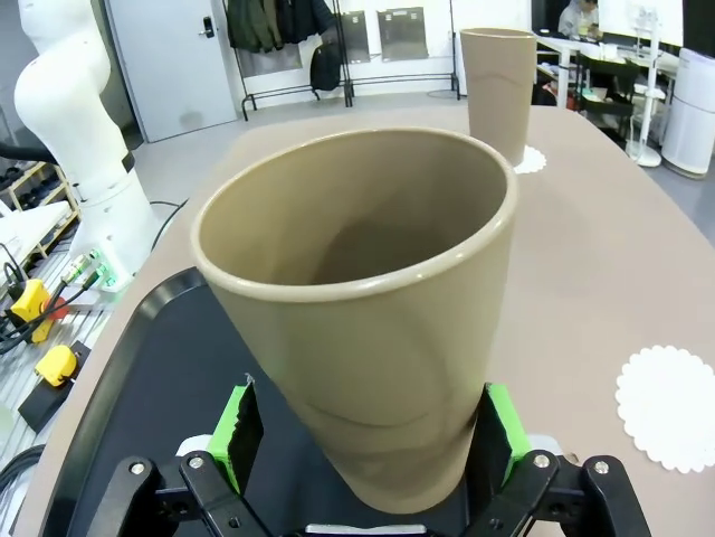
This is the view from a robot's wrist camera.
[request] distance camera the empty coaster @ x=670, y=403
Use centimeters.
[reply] 19.5 cm
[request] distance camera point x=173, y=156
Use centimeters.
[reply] 323.1 cm
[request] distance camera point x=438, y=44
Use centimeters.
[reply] 328.4 cm
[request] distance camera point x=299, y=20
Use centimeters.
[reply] 294.3 cm
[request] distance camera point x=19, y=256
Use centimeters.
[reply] 64.4 cm
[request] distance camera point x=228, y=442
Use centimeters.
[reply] 10.1 cm
